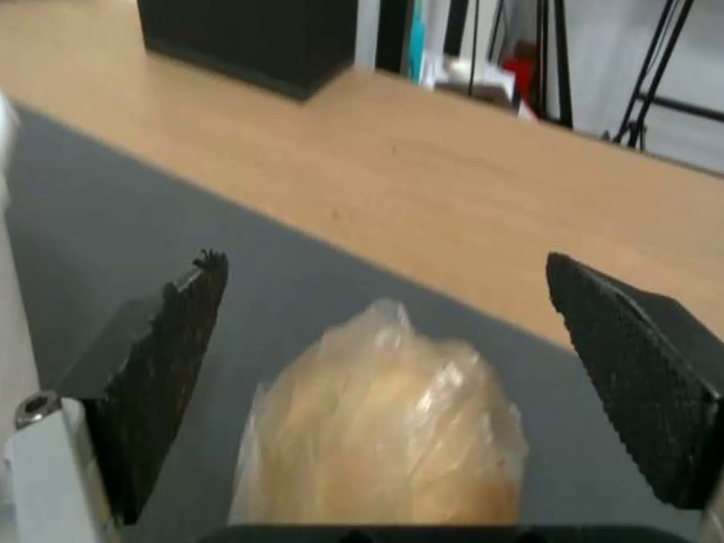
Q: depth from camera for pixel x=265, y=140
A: 32.5cm
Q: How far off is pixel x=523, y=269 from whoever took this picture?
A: 24.7cm
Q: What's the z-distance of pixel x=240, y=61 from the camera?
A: 40.8cm
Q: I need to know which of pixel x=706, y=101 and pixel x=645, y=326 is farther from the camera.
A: Pixel x=706, y=101
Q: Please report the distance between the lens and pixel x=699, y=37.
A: 206.5cm
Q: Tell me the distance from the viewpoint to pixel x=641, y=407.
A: 8.9cm
